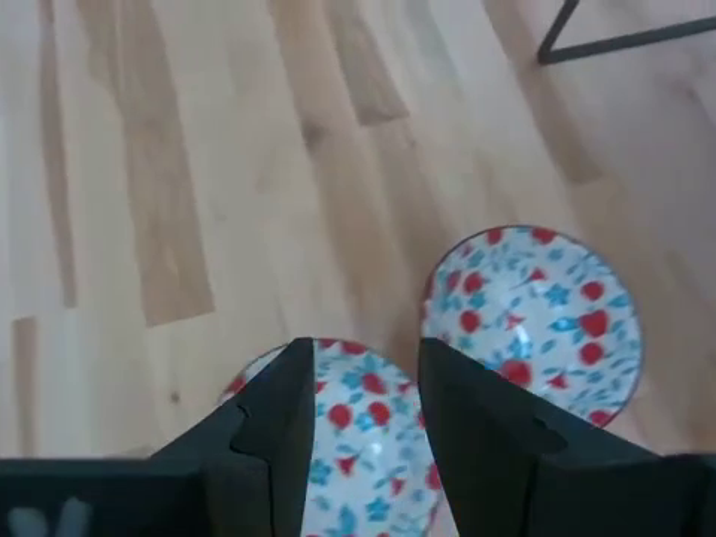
Question: I need to know: is the surface at x=46, y=88 over 0.3 m from the camera?
A. No B. Yes
Answer: B

Question: If I'm looking through this camera, how far away is the surface at x=570, y=231?
A. 0.187 m B. 1.244 m C. 0.662 m D. 0.352 m
Answer: D

Question: I'd like the distance from the camera to the surface at x=212, y=267.
A. 0.139 m B. 0.213 m C. 0.502 m D. 0.327 m
Answer: D

Question: What's the distance to the surface at x=479, y=400 from the camera position?
A. 0.076 m B. 0.048 m
Answer: A

Question: If I'm looking through this camera, how far away is the surface at x=498, y=497?
A. 0.041 m B. 0.070 m
Answer: B

Question: how far is the surface at x=570, y=231 from the surface at x=498, y=497 in real life
A. 0.094 m B. 0.172 m C. 0.051 m D. 0.315 m
Answer: D

Question: Which is at a greater distance from the camera, the surface at x=30, y=118 or the surface at x=452, y=400?
A. the surface at x=30, y=118 B. the surface at x=452, y=400
Answer: A

